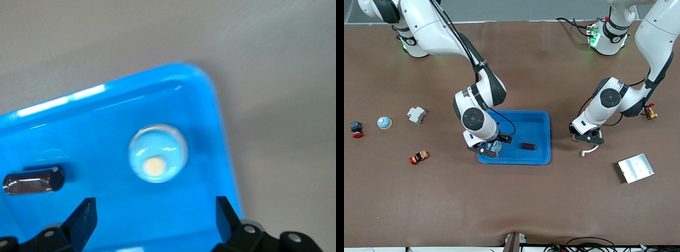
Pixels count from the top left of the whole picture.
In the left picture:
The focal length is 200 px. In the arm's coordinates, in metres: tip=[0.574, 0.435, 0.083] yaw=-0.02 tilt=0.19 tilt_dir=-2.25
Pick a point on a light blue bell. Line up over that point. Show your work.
Light blue bell: pixel (157, 154)
Going straight down, the gripper lands at: (163, 174)
Offset right in the picture: about -0.005 m
Offset up in the picture: about 0.021 m
Picture right, in the arm's axes = (cos(yaw), sin(yaw)) = (cos(-0.02), sin(-0.02)) = (1.000, -0.020)
Picture up, in the arm's axes = (-sin(yaw), cos(yaw)) = (0.020, 1.000)
Move = offset right * picture right + offset up * picture up = -0.005 * (1.000, -0.020) + 0.021 * (0.020, 1.000) = (-0.005, 0.021) m
New position = tip + move = (0.574, 0.435) + (-0.005, 0.021) = (0.569, 0.456) m
Distance to move = sqrt((-0.005)^2 + 0.021^2) = 0.022 m
Lined up before the move (within 0.02 m)? 0.022 >= 0.02, so no
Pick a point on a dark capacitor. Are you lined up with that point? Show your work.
Dark capacitor: pixel (34, 180)
Going straight down, the gripper lands at: (163, 174)
Offset right in the picture: about -0.158 m
Offset up in the picture: about -0.023 m
Picture right, in the arm's axes = (cos(yaw), sin(yaw)) = (cos(-0.02), sin(-0.02)) = (1.000, -0.020)
Picture up, in the arm's axes = (-sin(yaw), cos(yaw)) = (0.020, 1.000)
Move = offset right * picture right + offset up * picture up = -0.158 * (1.000, -0.020) + (-0.023) * (0.020, 1.000) = (-0.158, -0.020) m
New position = tip + move = (0.574, 0.435) + (-0.158, -0.020) = (0.416, 0.415) m
Distance to move = sqrt((-0.158)^2 + (-0.020)^2) = 0.159 m
Lined up (within 0.02 m)? 0.159 >= 0.02, so no
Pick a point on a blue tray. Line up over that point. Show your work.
Blue tray: pixel (110, 110)
Going straight down, the gripper lands at: (163, 174)
Offset right in the picture: about -0.065 m
Offset up in the picture: about 0.058 m
Picture right, in the arm's axes = (cos(yaw), sin(yaw)) = (cos(-0.02), sin(-0.02)) = (1.000, -0.020)
Picture up, in the arm's axes = (-sin(yaw), cos(yaw)) = (0.020, 1.000)
Move = offset right * picture right + offset up * picture up = -0.065 * (1.000, -0.020) + 0.058 * (0.020, 1.000) = (-0.064, 0.059) m
New position = tip + move = (0.574, 0.435) + (-0.064, 0.059) = (0.510, 0.494) m
Distance to move = sqrt((-0.064)^2 + 0.059^2) = 0.087 m
Lined up before the move (within 0.02 m)? 0.087 >= 0.02, so no
